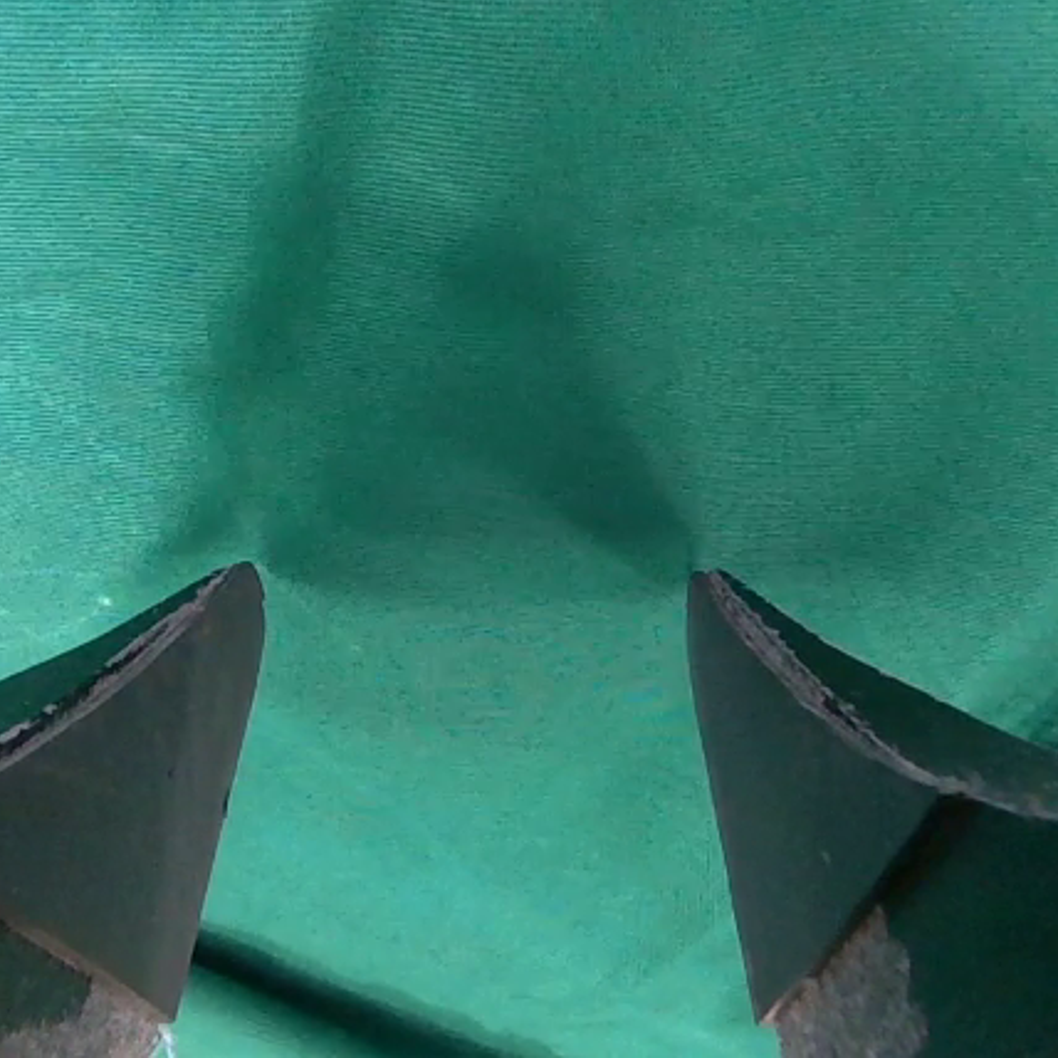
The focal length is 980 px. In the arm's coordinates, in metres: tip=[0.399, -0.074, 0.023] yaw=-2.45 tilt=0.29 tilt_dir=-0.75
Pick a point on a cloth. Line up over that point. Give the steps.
Cloth: pixel (515, 241)
Going straight down, the gripper lands at: (479, 560)
Error right in the picture ≈ 0.006 m
Error up in the picture ≈ 0.054 m
Picture right, in the arm's axes = (cos(yaw), sin(yaw)) = (cos(-2.45), sin(-2.45)) = (-0.770, -0.638)
Picture up, in the arm's axes = (-sin(yaw), cos(yaw)) = (0.638, -0.770)
Move = error right × picture right + error up × picture up = 0.006 × (-0.770, -0.638) + 0.054 × (0.638, -0.770) = (0.030, -0.045) m
Target = tip + move = (0.399, -0.074) + (0.030, -0.045) = (0.429, -0.119) m
Length of the move = √(0.030² + (-0.045)²) = 0.054 m
Lined up to begin with (within 0.02 m)? 0.054 ≥ 0.02, so no
